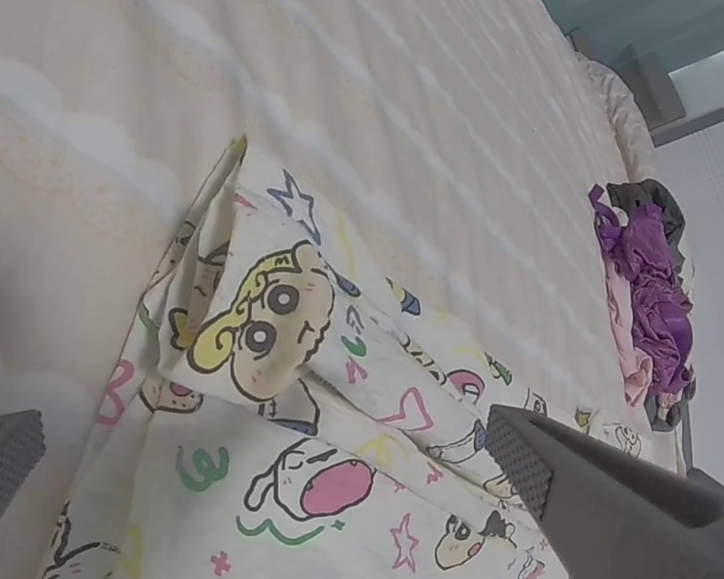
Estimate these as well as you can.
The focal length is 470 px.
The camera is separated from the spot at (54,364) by 11 cm.
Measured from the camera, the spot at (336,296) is 15 cm away.
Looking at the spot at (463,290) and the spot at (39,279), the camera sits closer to the spot at (39,279).
